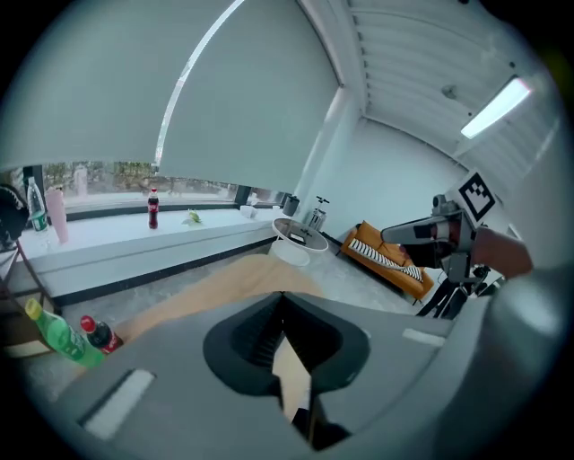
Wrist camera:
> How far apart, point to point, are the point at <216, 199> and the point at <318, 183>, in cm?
157.6cm or so.
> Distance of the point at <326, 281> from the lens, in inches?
The point at <326, 281> sits about 61.4in away.
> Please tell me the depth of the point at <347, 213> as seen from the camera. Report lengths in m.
About 2.694m from the camera.
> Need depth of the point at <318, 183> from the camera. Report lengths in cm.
212.5cm.
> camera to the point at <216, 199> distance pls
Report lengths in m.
Maybe 1.272m.
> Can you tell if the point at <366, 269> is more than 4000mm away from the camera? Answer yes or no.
no
